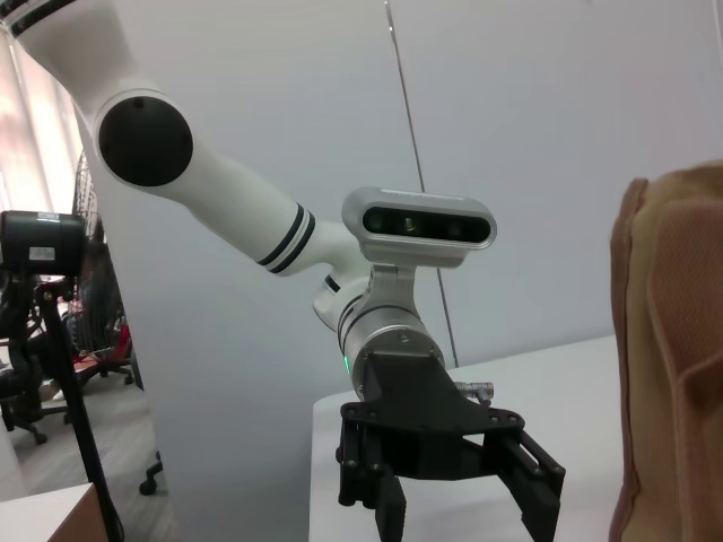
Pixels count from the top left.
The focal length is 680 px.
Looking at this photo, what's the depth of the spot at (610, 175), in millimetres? About 866 mm.
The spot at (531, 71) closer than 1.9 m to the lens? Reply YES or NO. YES.
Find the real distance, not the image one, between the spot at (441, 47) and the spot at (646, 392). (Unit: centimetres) About 66.1 cm, straight-line.
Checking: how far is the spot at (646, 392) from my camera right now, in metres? Estimated at 0.255 m.
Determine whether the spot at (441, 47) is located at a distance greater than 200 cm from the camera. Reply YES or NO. NO.
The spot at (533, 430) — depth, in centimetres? The spot at (533, 430) sits about 61.9 cm away.
